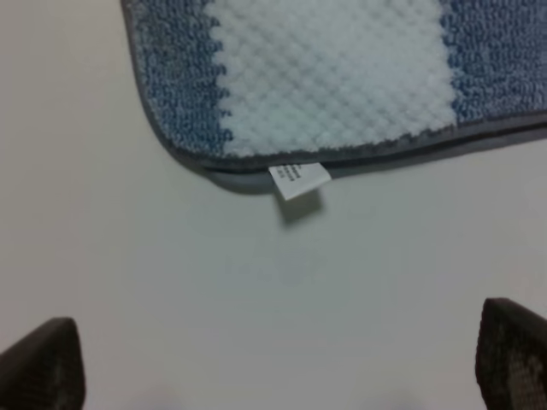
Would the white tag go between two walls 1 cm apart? No.
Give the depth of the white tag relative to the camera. 20.5 cm.
